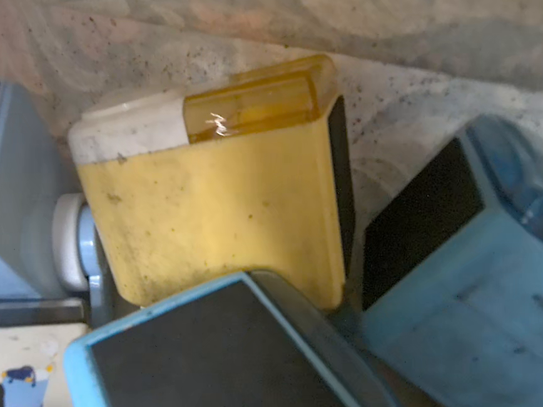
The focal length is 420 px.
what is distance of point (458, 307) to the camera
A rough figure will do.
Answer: Roughly 11 centimeters from the viewpoint.
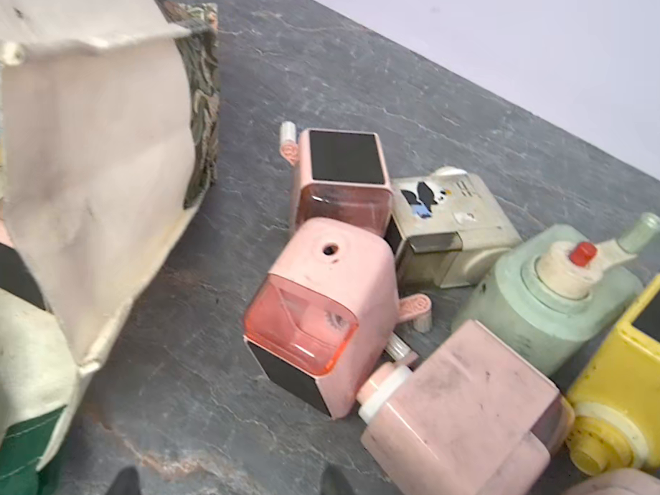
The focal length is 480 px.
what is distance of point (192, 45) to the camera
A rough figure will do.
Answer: Roughly 26 centimeters from the viewpoint.
